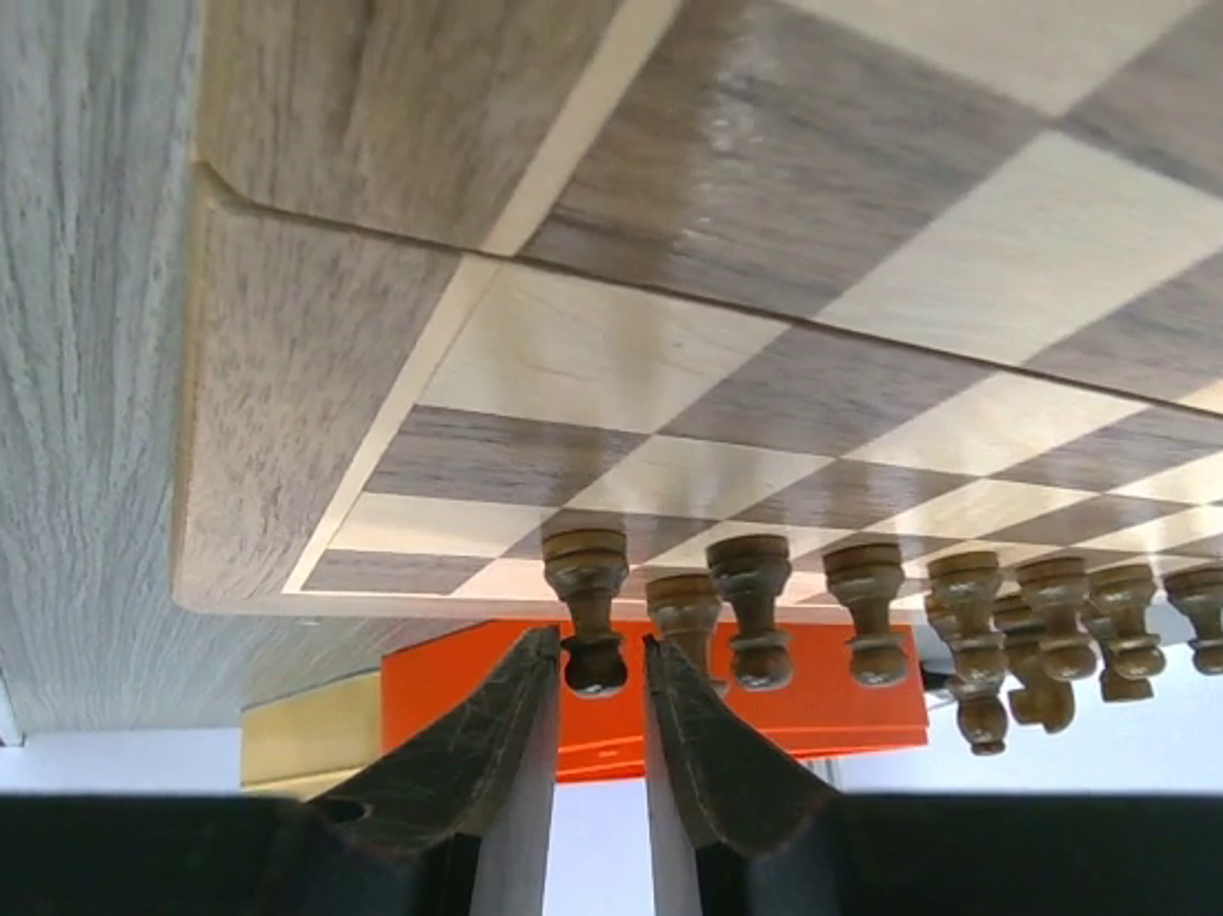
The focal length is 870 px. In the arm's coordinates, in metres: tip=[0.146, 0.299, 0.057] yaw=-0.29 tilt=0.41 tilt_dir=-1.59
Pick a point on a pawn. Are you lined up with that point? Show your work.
Pawn: at (583, 561)
Where the gripper would land: (598, 638)
Gap right in the image ~ 0.000 m
Gap up in the image ~ 0.008 m
Image right, in the arm's axes = (cos(yaw), sin(yaw)) = (cos(-0.29), sin(-0.29)) = (0.958, -0.286)
Image up, in the arm's axes = (-sin(yaw), cos(yaw)) = (0.286, 0.958)
Move = gap right * image right + gap up * image up = 0.000 * (0.958, -0.286) + 0.008 * (0.286, 0.958) = (0.002, 0.008) m
New position = tip + move = (0.146, 0.299) + (0.002, 0.008) = (0.148, 0.307) m
Length of the move = sqrt(0.002**2 + 0.008**2) = 0.008 m
Lined up (within 0.02 m)? 0.008 < 0.02, so yes
